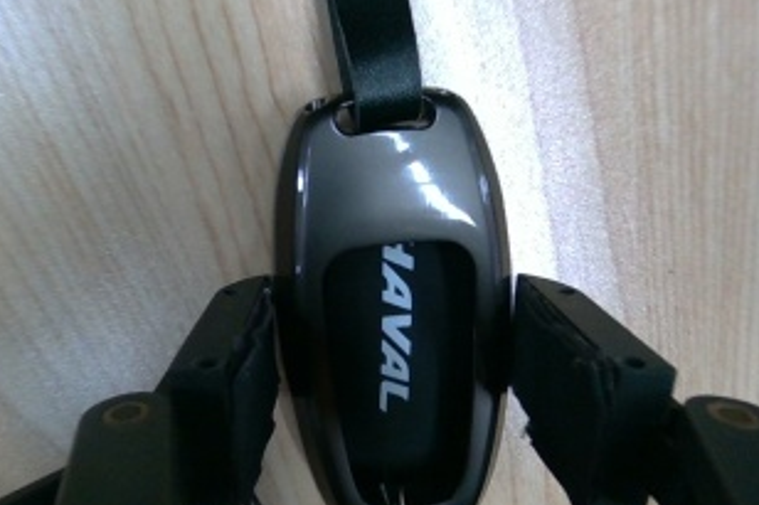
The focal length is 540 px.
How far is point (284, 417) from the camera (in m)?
0.112
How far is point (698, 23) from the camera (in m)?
0.098
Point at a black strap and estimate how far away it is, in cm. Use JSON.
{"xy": [375, 48], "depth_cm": 7.6}
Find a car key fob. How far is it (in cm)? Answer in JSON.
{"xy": [393, 296], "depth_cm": 8.3}
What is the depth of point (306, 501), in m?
0.122
